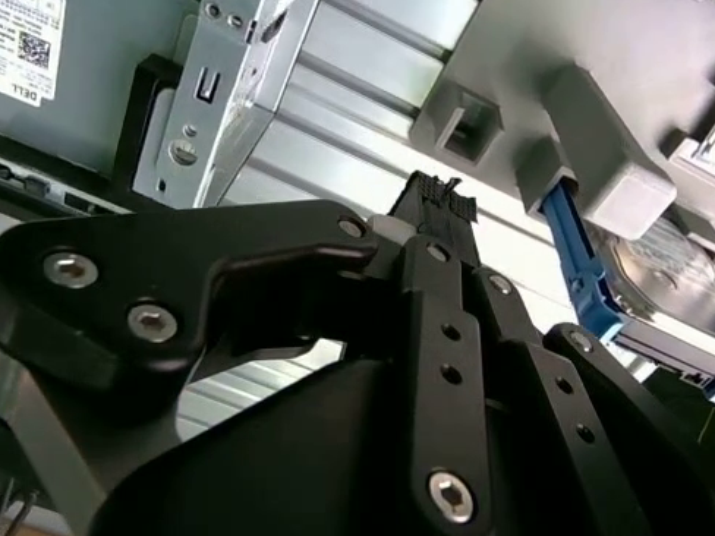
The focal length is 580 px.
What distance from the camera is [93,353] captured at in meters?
0.068

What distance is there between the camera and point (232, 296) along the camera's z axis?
94mm

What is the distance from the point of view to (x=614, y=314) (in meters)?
0.233

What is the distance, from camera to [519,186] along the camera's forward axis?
1.186 ft

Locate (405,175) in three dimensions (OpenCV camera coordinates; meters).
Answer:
(0.032, -0.062, 0.382)

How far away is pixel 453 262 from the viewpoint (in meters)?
0.122

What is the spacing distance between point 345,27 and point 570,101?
0.135 metres

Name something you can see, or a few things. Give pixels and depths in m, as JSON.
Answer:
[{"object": "disk", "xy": [682, 290], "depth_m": 0.270}]

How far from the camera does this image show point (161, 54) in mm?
193

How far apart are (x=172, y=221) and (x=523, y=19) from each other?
284mm

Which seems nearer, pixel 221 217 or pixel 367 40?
pixel 221 217

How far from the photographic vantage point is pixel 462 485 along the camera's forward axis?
0.066 meters

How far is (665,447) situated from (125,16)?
0.632 ft

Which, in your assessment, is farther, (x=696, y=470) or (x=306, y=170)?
(x=306, y=170)

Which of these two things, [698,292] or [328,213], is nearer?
[328,213]

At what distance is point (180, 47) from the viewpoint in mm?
190

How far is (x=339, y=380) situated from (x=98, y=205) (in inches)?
6.66

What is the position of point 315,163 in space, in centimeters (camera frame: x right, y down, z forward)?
(-2.7, -6.9, 38.5)
